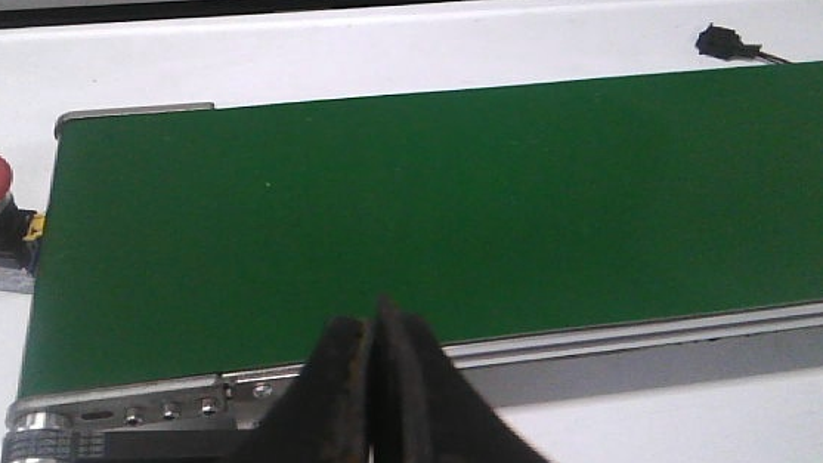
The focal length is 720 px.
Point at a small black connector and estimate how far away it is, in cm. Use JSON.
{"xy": [720, 43], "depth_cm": 51.9}
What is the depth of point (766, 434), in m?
0.350
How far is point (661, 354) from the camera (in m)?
0.375
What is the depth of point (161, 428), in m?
0.289
